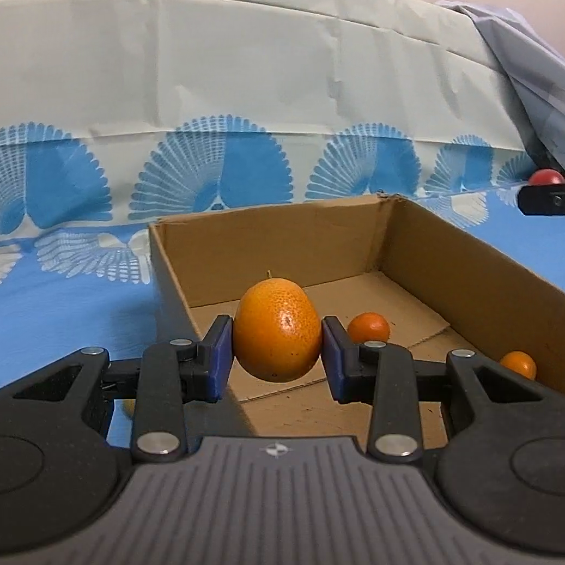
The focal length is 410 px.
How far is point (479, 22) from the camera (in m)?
0.846
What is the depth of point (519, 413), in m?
0.063
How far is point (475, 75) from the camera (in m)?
0.853
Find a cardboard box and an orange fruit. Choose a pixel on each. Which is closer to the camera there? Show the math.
Cardboard box: pixel (383, 255), depth ≈ 49.1 cm
Orange fruit: pixel (277, 326), depth ≈ 13.7 cm
Compare the depths: 13.7 < 49.1
Closer: orange fruit
